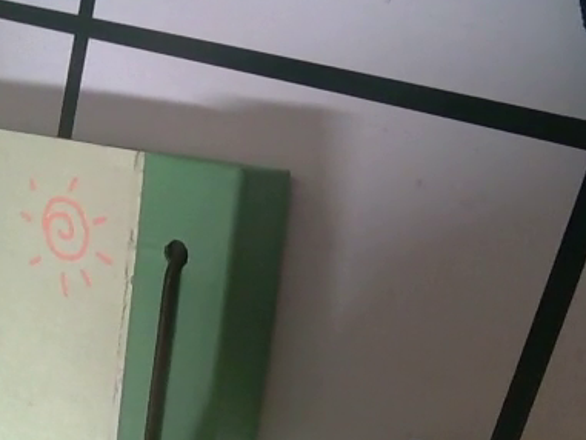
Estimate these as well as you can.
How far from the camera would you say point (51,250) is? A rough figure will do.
11cm
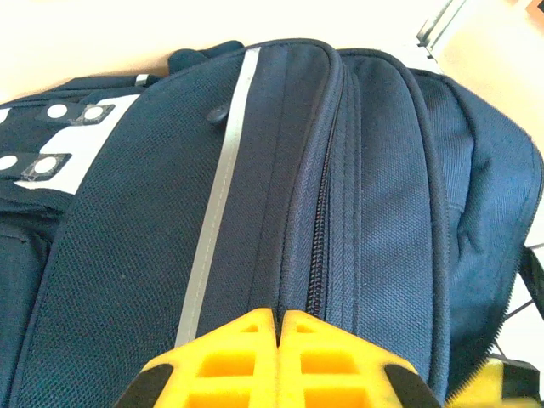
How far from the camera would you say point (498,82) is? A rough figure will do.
52cm
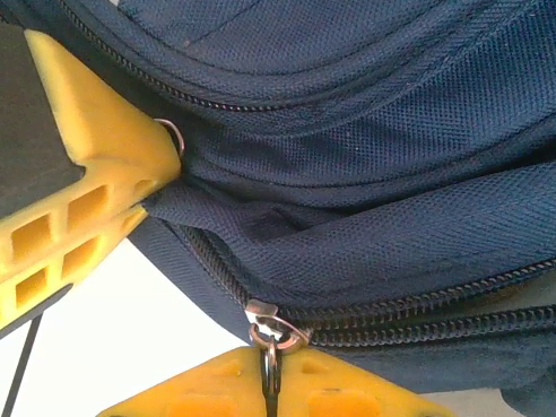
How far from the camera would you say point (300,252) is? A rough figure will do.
10cm
